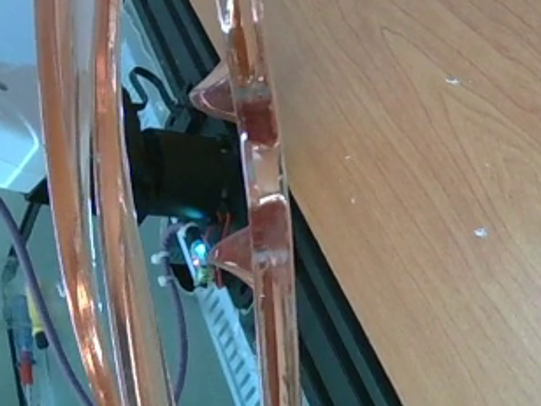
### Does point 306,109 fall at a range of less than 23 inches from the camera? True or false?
true

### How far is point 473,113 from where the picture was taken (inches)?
about 13.6 inches

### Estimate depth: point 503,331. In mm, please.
about 320 millimeters

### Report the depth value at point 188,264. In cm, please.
about 53.6 centimeters

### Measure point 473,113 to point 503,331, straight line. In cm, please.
about 10.8 centimeters

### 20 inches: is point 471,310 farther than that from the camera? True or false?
false

